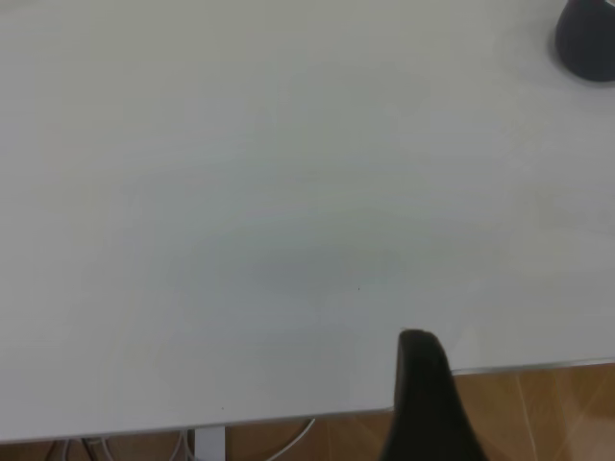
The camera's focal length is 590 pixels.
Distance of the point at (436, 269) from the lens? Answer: about 19.2 inches
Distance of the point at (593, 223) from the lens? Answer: about 19.9 inches
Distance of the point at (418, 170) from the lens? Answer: about 21.0 inches
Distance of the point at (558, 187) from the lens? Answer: about 20.5 inches
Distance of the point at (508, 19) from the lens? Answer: about 24.2 inches
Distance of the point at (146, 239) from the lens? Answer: about 19.9 inches
